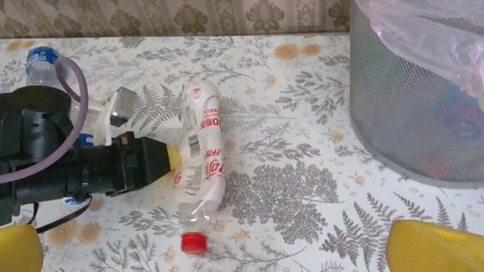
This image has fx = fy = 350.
After a 20 in push forward along its pointing axis, is the end effector still shy of the red cap at column 193, row 242? No
Straight-line distance, gripper fingertips to the bin at column 422, row 107? 11.8 in
If the end effector should aim straight at the red cap at column 193, row 242, what in-plane move is needed? Left 0.7 in, then down 9.0 in
